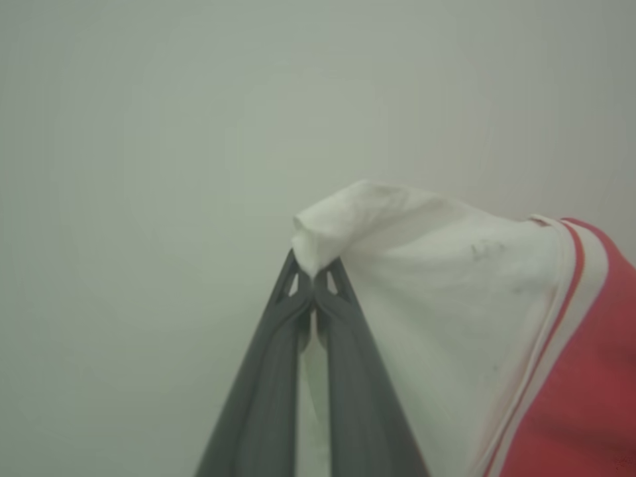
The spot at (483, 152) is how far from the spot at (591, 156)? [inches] 3.8 in
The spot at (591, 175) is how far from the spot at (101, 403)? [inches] 17.9 in
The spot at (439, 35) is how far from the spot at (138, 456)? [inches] 18.0 in
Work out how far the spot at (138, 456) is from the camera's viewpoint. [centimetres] 30.0 cm
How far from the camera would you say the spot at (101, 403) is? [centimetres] 28.7 cm
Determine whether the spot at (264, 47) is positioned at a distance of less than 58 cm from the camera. yes
